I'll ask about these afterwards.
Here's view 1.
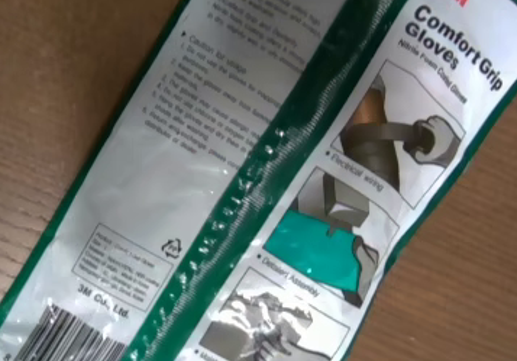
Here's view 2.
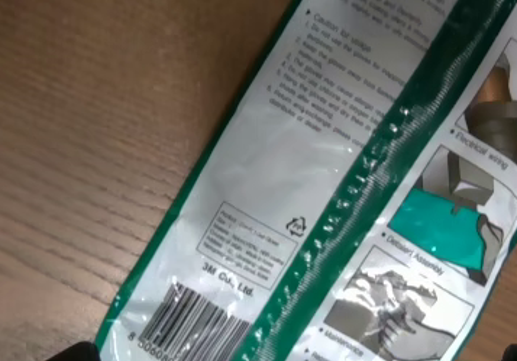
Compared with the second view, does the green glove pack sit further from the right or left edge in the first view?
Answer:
right
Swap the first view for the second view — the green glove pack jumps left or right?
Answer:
right
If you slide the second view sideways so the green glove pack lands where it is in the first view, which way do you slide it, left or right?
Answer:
left
